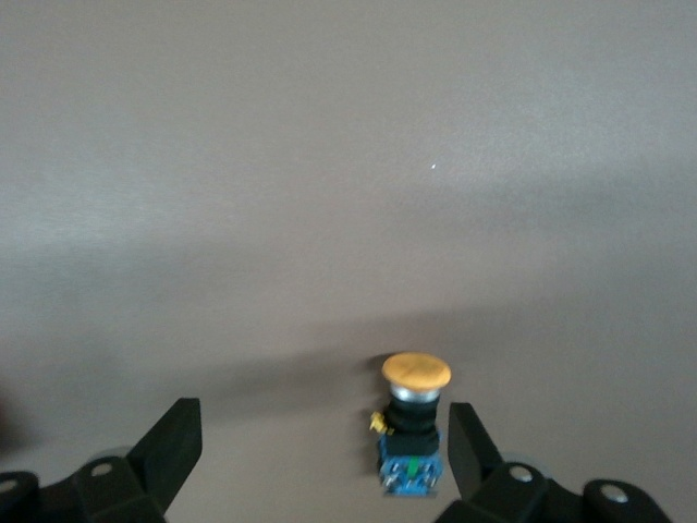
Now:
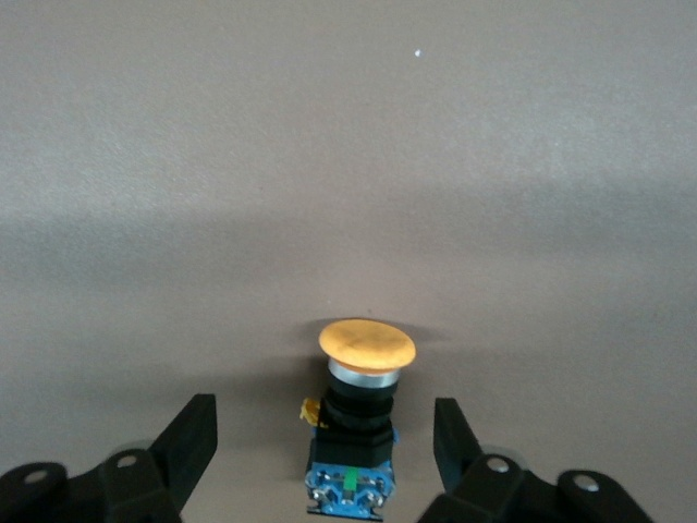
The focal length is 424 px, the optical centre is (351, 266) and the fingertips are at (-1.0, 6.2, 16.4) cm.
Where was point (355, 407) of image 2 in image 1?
[412, 416]
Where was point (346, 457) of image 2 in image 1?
[408, 451]
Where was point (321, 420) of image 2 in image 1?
[388, 426]
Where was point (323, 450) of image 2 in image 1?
[391, 448]
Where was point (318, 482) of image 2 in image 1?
[389, 472]
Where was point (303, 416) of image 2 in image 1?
[373, 426]
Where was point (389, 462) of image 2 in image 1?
[437, 453]
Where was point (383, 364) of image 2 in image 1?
[430, 385]
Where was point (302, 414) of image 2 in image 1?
[372, 424]
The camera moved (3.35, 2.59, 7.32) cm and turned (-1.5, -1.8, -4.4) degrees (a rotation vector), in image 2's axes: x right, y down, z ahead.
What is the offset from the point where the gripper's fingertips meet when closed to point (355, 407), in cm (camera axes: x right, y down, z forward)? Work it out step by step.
Match in image 1: (412, 416)
Lens distortion: small
Without the rotation = (412, 416) rotated by (1.5, 1.8, 4.4) degrees = (414, 409)
Shift in x = 414 - 355 = 59 px
Pixels from centre = 414 - 351 = 63 px
Depth = (focal length × move right - pixels from centre × move ahead) / shift = (424 × 3.35 - 63 × 7.32) / 59 = (1420.4 - 461.16) / 59 = 959.24 / 59 = 16.3 cm
Right of the camera = (x - centre x) × depth / focal length = (355 - 351) × 16.3 / 424 = 0.2 cm
Down from the camera = (y - centre y) × depth / focal length = (407 - 266) × 16.3 / 424 = 5.4 cm
Offset = (right, down, depth) - fingertips = (0.2, 5.4, 16.3) - (-1.0, 6.2, 16.4) = (1.2, -0.8, -0.1) cm
Would closing now pinch that exact spot? yes
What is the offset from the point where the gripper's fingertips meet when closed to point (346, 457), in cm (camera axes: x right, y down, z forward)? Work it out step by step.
Match in image 1: (408, 451)
Lens distortion: small
Without the rotation = (408, 451) rotated by (1.5, 1.8, 4.4) degrees = (407, 443)
Shift in x = 407 - 346 = 61 px
Pixels from centre = 407 - 351 = 56 px
Depth = (focal length × move right - pixels from centre × move ahead) / shift = (424 × 3.35 - 56 × 7.32) / 61 = (1420.4 - 409.92) / 61 = 1010.48 / 61 = 16.6 cm
Right of the camera = (x - centre x) × depth / focal length = (346 - 351) × 16.6 / 424 = -0.2 cm
Down from the camera = (y - centre y) × depth / focal length = (457 - 266) × 16.6 / 424 = 7.5 cm
Offset = (right, down, depth) - fingertips = (-0.2, 7.5, 16.6) - (-1.0, 6.2, 16.4) = (0.8, 1.3, 0.2) cm
Would closing now pinch that exact spot? maybe
